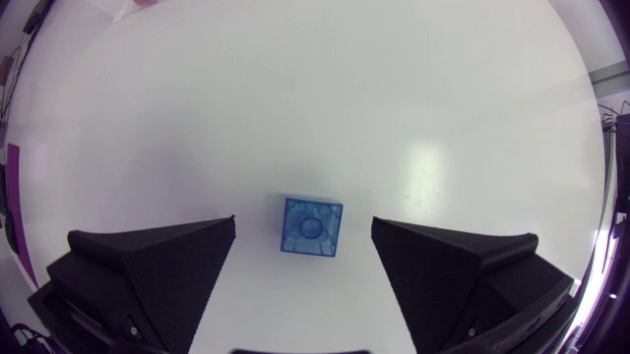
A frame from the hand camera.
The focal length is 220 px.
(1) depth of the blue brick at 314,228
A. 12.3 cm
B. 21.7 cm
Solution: A
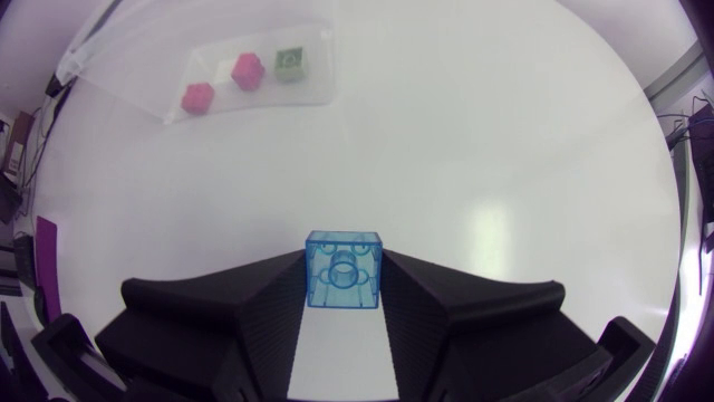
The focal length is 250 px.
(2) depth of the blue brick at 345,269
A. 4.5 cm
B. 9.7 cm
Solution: B
